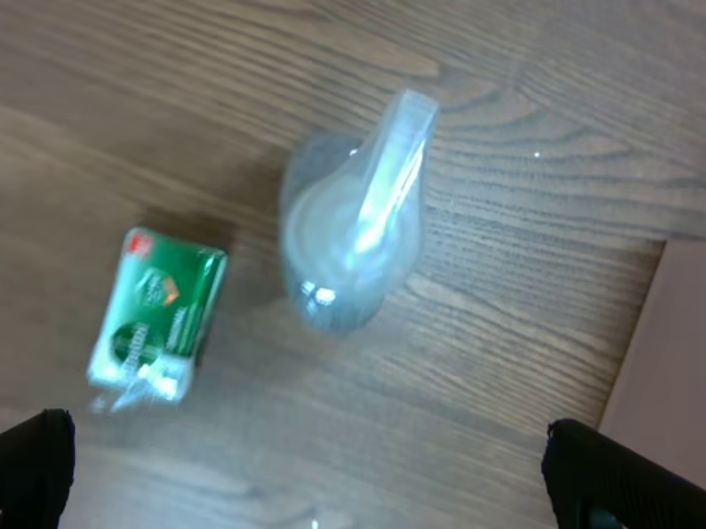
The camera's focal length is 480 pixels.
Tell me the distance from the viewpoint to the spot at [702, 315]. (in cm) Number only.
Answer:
27.1
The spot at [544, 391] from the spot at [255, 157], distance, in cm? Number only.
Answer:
23.2
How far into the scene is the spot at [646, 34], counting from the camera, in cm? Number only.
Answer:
30.5
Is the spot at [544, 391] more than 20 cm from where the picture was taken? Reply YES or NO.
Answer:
YES.
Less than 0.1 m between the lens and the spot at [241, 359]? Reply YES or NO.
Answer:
NO.
